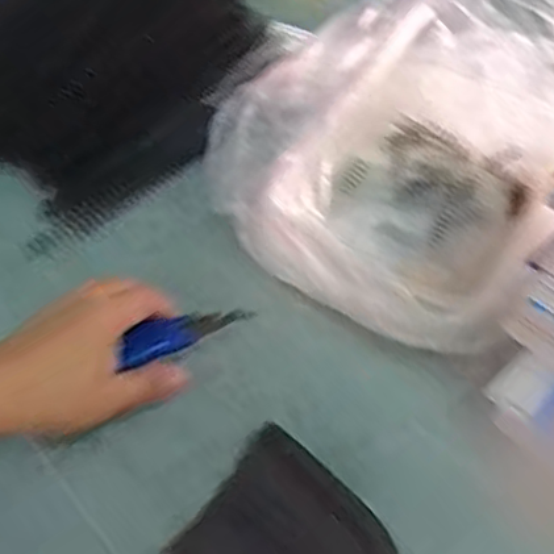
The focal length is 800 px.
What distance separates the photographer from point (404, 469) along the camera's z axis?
0.481 meters

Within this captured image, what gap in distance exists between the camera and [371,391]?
516 millimetres

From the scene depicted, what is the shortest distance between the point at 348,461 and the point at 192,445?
0.310 ft

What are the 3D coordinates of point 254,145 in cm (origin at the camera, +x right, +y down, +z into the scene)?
(-1.7, -10.0, 60.5)

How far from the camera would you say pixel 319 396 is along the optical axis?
0.512 meters

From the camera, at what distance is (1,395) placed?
41.9cm

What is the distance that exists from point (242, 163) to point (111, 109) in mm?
157

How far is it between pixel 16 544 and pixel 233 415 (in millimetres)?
139

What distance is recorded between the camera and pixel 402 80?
25.88 inches

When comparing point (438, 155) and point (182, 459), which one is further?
point (438, 155)

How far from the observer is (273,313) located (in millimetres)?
556

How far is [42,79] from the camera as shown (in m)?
0.659

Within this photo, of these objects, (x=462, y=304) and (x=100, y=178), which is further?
(x=100, y=178)

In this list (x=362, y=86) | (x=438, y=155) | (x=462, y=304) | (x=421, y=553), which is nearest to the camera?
(x=421, y=553)

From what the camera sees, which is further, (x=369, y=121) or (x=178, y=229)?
(x=369, y=121)

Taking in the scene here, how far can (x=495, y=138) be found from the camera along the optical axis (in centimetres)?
65.2

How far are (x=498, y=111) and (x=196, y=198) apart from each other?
25.7cm

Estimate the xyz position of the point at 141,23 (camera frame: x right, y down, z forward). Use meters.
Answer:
(-0.124, -0.231, 0.716)

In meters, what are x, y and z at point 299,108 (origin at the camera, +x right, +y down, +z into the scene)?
(0.018, -0.134, 0.628)

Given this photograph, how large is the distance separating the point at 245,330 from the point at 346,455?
0.112 meters

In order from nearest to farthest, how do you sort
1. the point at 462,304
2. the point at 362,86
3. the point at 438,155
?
the point at 462,304 < the point at 362,86 < the point at 438,155

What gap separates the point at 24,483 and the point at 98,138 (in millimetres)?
312

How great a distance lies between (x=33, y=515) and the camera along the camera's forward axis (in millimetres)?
463
